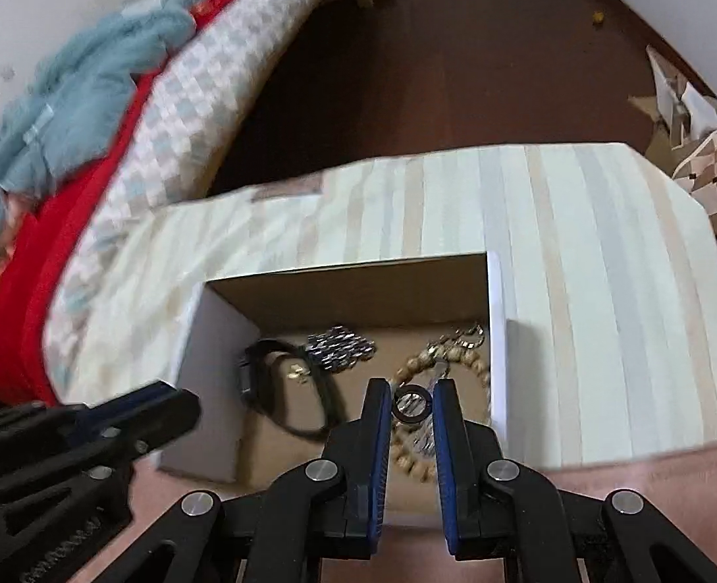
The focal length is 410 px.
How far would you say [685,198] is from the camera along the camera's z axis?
0.674 feet

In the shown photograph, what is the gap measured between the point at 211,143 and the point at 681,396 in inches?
26.16

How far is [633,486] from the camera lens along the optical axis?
0.158m

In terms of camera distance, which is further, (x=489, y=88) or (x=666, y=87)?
(x=489, y=88)

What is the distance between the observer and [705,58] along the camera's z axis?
0.642 meters

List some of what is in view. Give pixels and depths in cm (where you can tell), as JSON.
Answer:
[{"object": "dark ring", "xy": [411, 404]}, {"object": "box", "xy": [497, 354], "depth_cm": 15.5}]

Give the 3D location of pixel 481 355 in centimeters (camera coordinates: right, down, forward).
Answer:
(7.1, 3.8, 22.8)

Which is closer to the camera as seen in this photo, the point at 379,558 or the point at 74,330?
the point at 379,558

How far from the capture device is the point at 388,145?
107.4cm

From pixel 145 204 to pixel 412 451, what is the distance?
48.2 cm

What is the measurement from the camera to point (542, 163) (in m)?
0.275

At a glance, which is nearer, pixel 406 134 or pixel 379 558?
pixel 379 558

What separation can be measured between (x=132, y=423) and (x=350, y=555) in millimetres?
108

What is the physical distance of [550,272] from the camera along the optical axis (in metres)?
0.236

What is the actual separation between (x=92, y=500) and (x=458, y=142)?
1.058 m

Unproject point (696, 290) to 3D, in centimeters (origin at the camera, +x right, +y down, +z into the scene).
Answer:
(20.5, 0.0, 18.6)

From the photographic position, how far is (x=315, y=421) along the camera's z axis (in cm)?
24.8

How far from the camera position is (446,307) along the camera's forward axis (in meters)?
0.230
